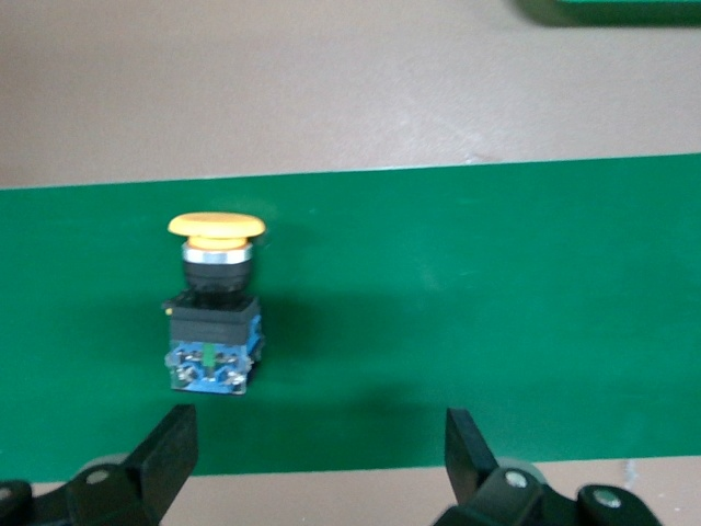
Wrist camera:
<question>Straight-line distance, gripper fingertips to the yellow-capped button?
A) 0.059 meters
B) 0.090 meters</question>
<answer>B</answer>
